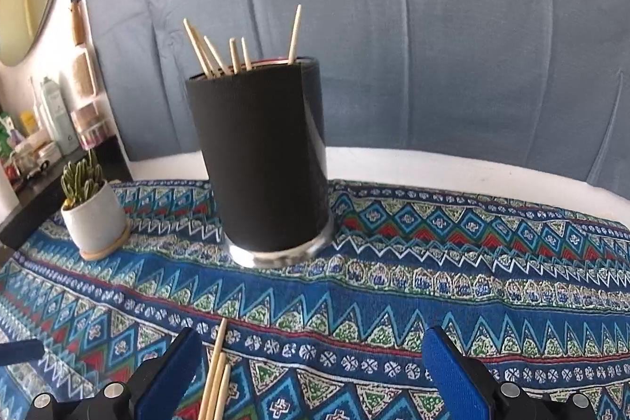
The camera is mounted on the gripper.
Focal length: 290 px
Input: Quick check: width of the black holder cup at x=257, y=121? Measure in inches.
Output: 3.8 in
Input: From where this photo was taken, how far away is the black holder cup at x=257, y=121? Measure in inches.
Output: 6.9 in
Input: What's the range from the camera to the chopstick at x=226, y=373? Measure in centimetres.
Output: 17.8 cm
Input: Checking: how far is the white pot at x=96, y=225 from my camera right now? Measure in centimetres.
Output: 26.4 cm
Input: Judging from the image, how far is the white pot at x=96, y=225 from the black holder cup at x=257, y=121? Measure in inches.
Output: 9.2 in
